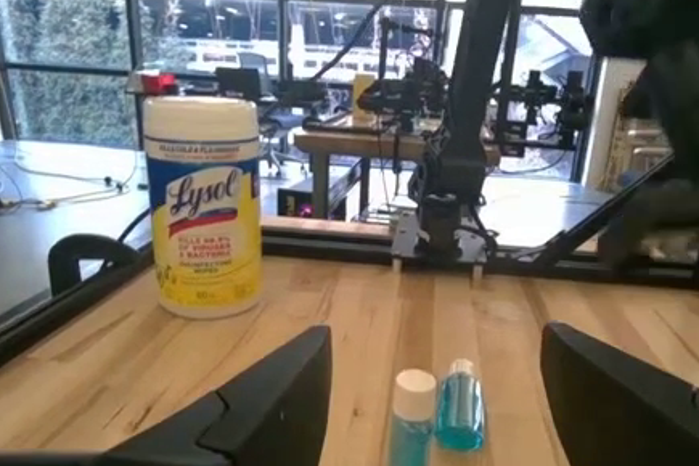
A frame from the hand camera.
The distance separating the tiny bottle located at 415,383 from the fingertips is 7.2 inches.
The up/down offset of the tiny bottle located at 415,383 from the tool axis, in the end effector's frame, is 4.3 inches down.
